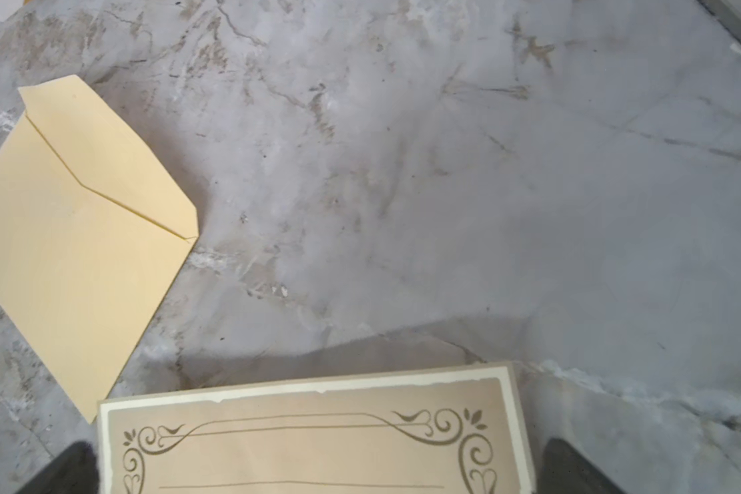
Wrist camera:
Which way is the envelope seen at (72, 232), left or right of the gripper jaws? Left.
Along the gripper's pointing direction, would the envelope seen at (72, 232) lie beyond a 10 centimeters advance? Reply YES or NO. YES.
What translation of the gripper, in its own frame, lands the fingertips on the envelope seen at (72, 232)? 15.7 centimeters to the left, then 5.8 centimeters down, then 19.4 centimeters forward.
